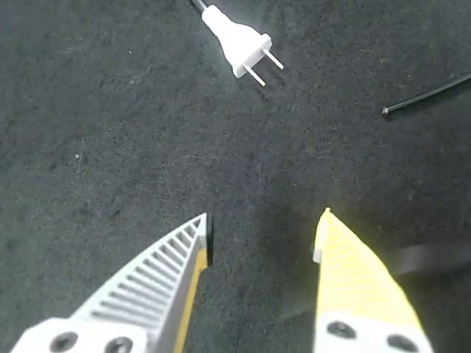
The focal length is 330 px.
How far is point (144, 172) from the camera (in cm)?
17.4
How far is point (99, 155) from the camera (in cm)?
17.6
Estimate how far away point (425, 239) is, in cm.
16.5
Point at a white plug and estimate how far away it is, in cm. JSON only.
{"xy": [244, 45], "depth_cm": 16.8}
